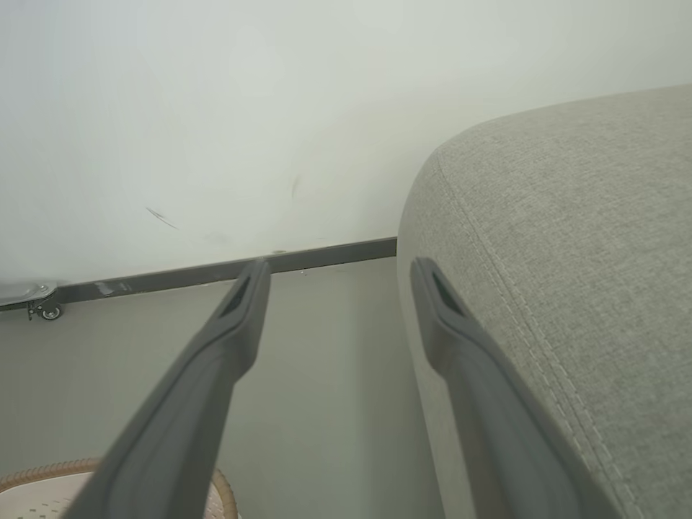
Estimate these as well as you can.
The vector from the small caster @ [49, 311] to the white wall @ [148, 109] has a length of 52.4 cm.
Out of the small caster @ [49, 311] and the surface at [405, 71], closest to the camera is the surface at [405, 71].
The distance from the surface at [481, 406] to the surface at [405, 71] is 56.6 cm.
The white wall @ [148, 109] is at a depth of 55.7 cm.
